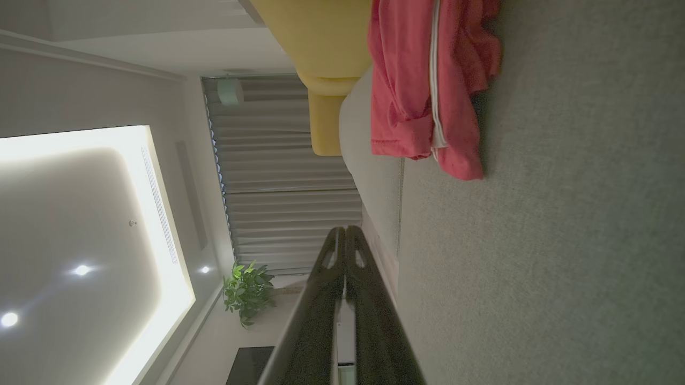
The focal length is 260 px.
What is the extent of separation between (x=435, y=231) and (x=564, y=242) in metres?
0.141

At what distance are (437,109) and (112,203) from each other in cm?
304.1

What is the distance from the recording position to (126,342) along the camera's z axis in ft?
7.712

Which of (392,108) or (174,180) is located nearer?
(392,108)

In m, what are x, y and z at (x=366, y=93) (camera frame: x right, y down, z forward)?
(0.076, -0.313, 0.867)

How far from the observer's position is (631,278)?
9.7 centimetres

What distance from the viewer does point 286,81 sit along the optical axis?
3448mm

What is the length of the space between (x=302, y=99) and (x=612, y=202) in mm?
3675

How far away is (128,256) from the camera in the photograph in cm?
248.8

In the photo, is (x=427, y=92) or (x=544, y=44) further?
(x=427, y=92)

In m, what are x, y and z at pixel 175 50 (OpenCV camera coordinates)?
(-1.245, -1.059, 2.013)

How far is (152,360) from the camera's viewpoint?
2.557 meters

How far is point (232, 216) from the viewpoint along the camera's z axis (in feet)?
12.881

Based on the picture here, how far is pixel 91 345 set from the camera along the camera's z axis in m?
2.000

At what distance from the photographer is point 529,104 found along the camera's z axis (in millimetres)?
147

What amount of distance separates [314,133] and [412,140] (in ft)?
8.790

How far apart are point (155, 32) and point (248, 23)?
55.7 centimetres

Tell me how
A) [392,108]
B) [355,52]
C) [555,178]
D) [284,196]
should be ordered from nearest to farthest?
[555,178] → [392,108] → [355,52] → [284,196]

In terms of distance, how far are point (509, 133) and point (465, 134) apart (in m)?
0.027

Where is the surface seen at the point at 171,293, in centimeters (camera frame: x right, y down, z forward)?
(-206.1, 122.0, 306.5)

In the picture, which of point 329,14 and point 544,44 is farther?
point 329,14

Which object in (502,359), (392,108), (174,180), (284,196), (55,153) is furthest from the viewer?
(284,196)

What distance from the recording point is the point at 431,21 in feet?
0.560
